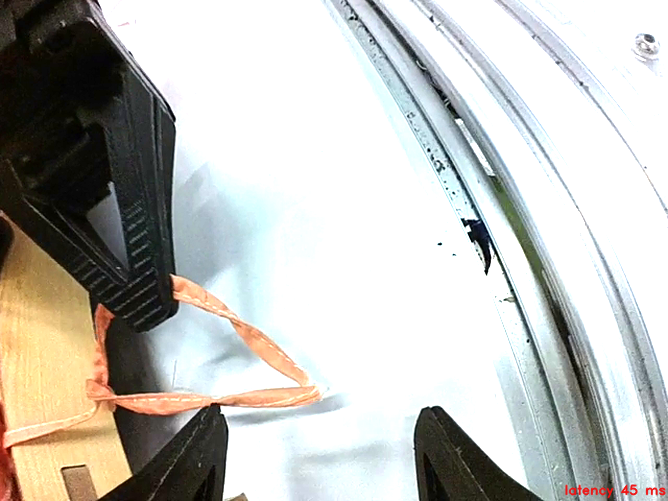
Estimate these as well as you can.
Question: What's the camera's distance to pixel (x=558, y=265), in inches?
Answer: 3.6 inches

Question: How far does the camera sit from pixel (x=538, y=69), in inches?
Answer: 4.0 inches

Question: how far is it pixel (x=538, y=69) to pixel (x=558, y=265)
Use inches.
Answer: 2.8 inches

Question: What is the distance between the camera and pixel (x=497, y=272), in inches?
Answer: 4.6 inches

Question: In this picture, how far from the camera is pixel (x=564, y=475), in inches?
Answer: 3.2 inches

